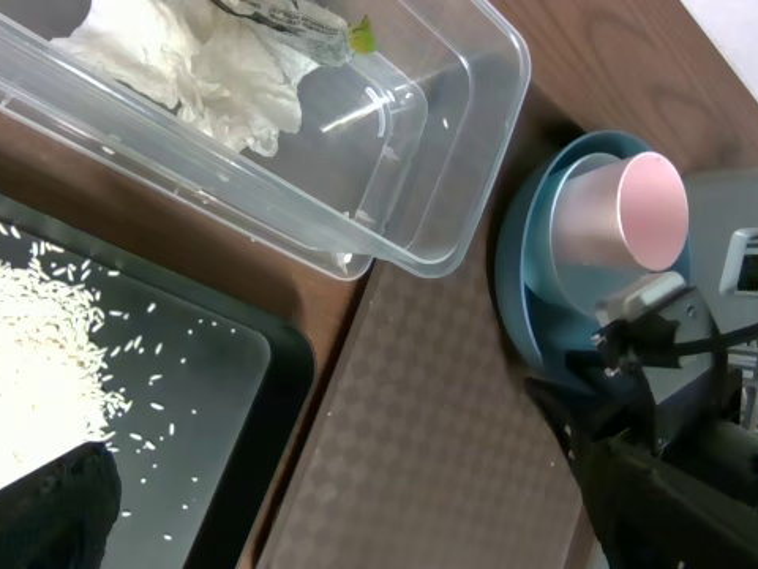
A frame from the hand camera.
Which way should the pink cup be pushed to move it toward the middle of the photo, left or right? Left
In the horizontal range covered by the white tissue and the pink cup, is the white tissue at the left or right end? Left
